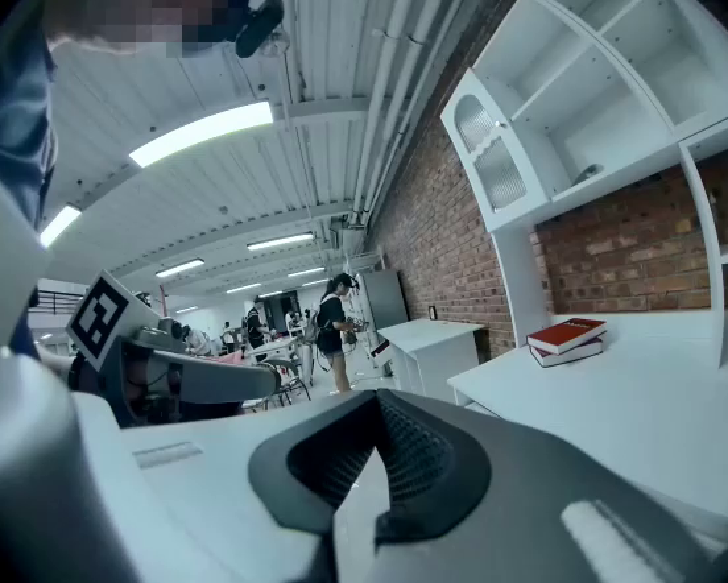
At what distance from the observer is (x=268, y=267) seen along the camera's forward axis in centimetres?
400.2

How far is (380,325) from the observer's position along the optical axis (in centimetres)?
269.1

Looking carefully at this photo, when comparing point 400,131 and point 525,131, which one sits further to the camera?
point 400,131

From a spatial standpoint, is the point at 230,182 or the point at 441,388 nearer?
the point at 441,388

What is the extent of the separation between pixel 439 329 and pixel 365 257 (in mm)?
2321

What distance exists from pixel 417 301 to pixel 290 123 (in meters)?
2.312

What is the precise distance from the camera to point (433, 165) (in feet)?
4.713

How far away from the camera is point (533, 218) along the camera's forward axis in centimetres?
58.7

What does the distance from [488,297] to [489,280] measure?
12.4 cm

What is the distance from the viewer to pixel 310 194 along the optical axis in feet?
9.484

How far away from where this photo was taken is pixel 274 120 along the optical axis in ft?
4.112

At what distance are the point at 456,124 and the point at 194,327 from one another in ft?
17.630

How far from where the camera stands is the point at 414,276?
2.373 m

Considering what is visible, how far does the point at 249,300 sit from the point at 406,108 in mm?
4189

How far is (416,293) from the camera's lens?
2.462 metres

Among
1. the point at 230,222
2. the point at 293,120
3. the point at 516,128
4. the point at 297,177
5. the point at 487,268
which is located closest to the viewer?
the point at 516,128

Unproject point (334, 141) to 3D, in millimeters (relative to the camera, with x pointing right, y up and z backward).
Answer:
(-355, 1682, -1929)

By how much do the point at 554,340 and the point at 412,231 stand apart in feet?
6.246

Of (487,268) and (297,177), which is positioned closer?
(487,268)

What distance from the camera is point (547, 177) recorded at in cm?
43.7

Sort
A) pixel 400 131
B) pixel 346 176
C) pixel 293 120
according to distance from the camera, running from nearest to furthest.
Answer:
1. pixel 293 120
2. pixel 400 131
3. pixel 346 176

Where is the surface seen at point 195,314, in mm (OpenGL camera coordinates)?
(-3738, -501, -3710)

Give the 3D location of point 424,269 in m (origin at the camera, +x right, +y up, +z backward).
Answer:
(0.652, 0.239, -2.095)
